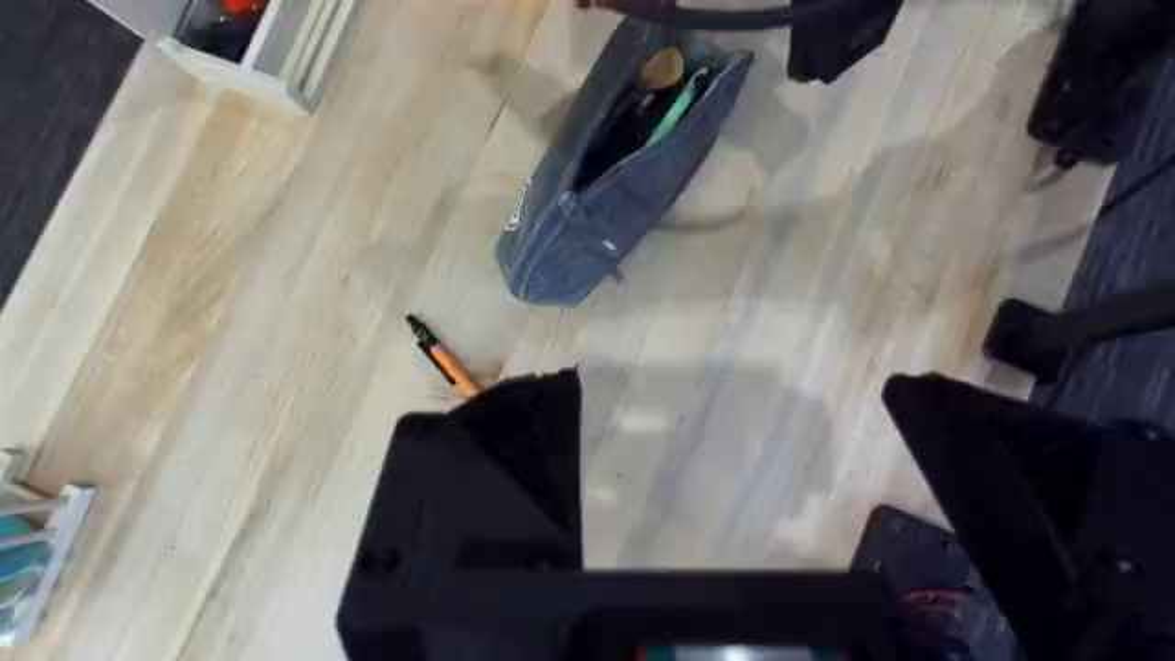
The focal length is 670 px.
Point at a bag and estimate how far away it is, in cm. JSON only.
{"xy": [581, 219], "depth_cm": 43.5}
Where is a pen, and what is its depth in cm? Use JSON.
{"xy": [430, 346], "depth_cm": 50.8}
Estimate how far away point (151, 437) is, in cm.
52.6
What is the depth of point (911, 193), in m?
0.50
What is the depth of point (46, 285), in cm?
55.0
